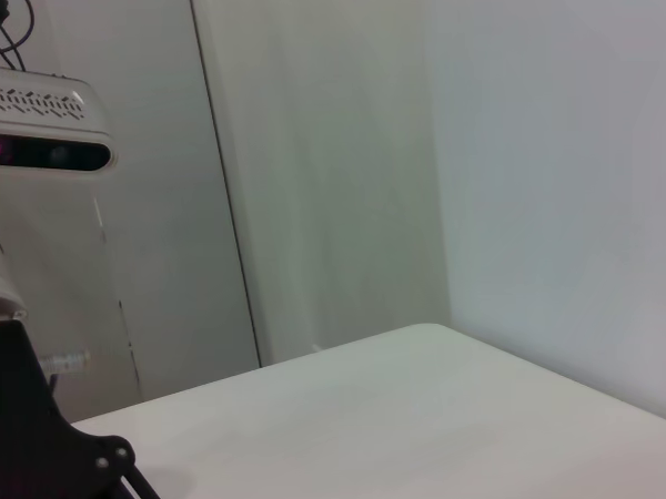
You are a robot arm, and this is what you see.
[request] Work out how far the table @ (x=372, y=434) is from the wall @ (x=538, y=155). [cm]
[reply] Around 28.7 cm, point to point.
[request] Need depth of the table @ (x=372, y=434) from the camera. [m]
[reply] Maybe 0.564 m.
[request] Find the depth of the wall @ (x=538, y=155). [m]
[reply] Looks like 0.604 m.
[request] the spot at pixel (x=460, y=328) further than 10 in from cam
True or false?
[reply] True
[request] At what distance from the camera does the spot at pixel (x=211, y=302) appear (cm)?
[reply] I'd say 196.7 cm.
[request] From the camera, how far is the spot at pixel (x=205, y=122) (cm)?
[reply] Looks like 178.1 cm.
